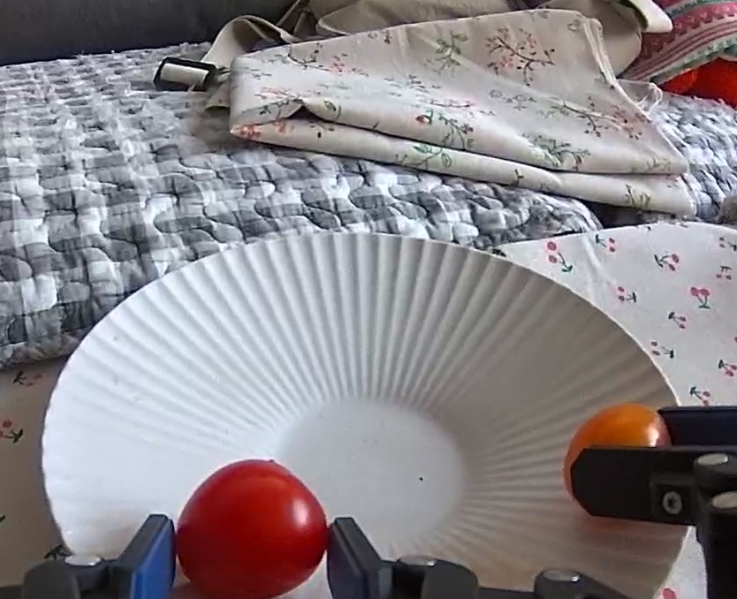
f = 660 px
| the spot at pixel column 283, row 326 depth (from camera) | 27.4 cm |
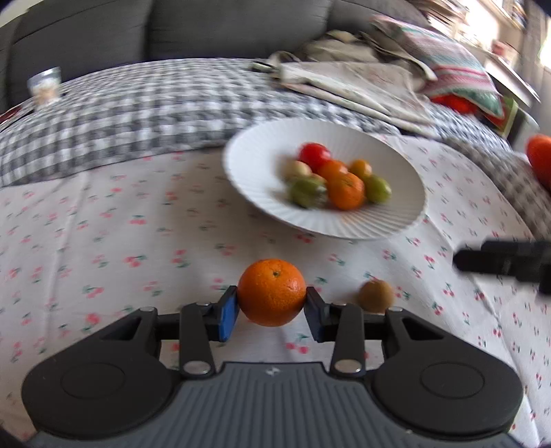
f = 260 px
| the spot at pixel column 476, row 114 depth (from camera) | 57.8 cm |
